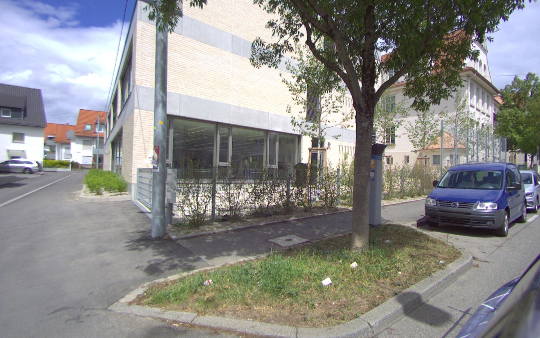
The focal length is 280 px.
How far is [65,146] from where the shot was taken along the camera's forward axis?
61231mm

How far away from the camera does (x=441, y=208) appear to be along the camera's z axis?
7154 millimetres

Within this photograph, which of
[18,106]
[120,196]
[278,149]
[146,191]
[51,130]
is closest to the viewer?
[146,191]

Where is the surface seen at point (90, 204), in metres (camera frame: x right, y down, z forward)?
(-6.35, 1.32, 10.06)

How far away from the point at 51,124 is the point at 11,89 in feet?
148

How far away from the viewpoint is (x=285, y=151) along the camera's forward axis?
756 inches

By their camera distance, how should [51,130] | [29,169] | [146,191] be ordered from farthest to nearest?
[51,130] > [29,169] > [146,191]

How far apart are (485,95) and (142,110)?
135 ft

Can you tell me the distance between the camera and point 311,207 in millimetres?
8359

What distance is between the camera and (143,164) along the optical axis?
11635 mm

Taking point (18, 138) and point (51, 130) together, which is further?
point (51, 130)

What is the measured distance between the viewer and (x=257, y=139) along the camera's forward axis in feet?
70.1

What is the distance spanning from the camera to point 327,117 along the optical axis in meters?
10.1

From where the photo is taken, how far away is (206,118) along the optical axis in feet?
44.2

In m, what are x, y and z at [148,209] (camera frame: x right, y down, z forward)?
(-3.77, 1.35, 8.96)

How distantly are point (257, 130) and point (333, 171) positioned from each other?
8489 mm

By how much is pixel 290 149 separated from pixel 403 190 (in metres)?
7.94

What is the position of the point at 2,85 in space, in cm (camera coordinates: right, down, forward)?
(-3591, -1052, 3794)

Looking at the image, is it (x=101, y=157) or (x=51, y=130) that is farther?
(x=51, y=130)

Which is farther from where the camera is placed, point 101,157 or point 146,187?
point 101,157

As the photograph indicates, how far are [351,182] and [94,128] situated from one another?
2126 inches

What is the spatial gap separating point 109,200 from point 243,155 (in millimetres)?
30417

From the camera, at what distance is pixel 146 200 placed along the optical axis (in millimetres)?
9567
